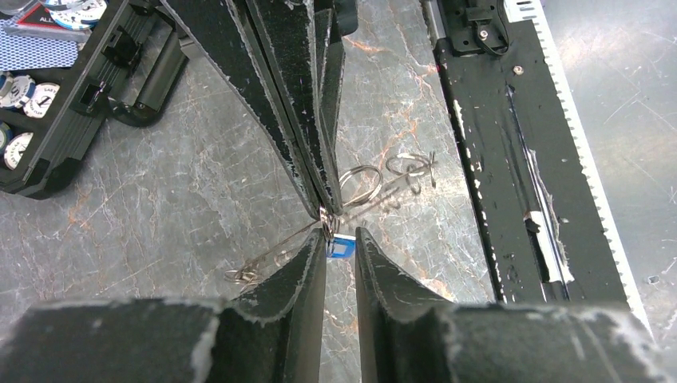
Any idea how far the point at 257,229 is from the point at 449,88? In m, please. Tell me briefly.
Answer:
About 0.254 m.
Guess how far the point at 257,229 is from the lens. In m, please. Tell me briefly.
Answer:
Its depth is about 0.344 m.
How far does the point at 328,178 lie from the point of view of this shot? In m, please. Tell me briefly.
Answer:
Approximately 0.125 m.
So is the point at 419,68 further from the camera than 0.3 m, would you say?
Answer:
Yes
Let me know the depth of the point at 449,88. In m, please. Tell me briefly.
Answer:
About 0.377 m.
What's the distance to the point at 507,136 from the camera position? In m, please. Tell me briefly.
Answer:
The point at 507,136 sits about 0.362 m away.
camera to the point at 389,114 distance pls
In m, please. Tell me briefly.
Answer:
Somewhere near 0.371 m.
